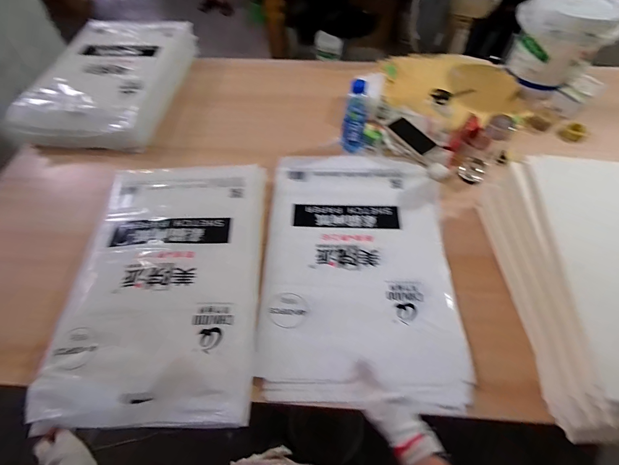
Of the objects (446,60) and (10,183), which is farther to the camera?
(446,60)

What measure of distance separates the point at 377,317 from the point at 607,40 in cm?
106.4

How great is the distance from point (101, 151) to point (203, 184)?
35.0cm

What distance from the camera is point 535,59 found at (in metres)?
1.00

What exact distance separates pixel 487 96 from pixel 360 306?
2.686 feet

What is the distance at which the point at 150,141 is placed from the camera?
3.175 ft

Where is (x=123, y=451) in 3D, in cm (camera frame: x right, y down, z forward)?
(-54.5, 64.2, 92.0)

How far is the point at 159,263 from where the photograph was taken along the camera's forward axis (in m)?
0.68

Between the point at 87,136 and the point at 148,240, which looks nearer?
the point at 148,240

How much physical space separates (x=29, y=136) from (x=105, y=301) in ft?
2.00

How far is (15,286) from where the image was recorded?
2.602 feet

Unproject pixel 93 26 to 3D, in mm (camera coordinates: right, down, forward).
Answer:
(-736, -701, 1066)

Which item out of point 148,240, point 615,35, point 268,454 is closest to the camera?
point 268,454

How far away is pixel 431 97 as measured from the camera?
1.03 m

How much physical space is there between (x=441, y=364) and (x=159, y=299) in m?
0.57

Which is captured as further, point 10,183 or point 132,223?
point 10,183

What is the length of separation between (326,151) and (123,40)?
2.553 feet

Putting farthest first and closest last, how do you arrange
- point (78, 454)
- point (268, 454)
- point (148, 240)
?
point (148, 240)
point (78, 454)
point (268, 454)

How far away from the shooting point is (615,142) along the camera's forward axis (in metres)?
1.32

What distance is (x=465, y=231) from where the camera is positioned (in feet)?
2.56

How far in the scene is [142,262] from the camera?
67.5 centimetres

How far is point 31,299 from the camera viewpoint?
2.675 ft

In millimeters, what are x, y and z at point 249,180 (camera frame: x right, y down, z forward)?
(-157, -134, 817)
